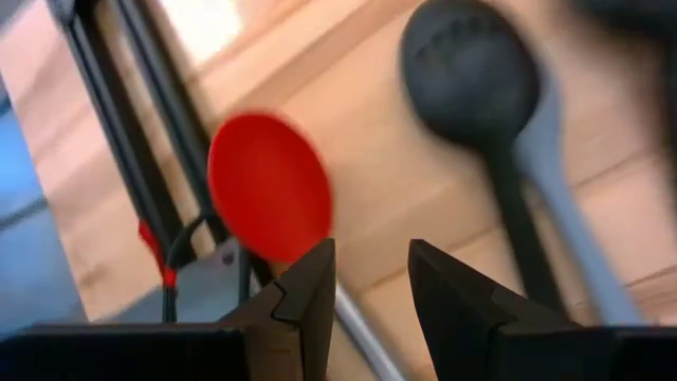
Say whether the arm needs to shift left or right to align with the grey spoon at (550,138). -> right
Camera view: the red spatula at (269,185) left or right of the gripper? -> left
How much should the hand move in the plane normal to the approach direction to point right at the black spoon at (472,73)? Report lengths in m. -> right by 0.068 m / up by 0.053 m
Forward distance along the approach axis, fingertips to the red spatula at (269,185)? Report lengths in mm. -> around 114 mm
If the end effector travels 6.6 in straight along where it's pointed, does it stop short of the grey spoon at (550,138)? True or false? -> false
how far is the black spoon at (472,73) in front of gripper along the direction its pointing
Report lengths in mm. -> around 120 mm
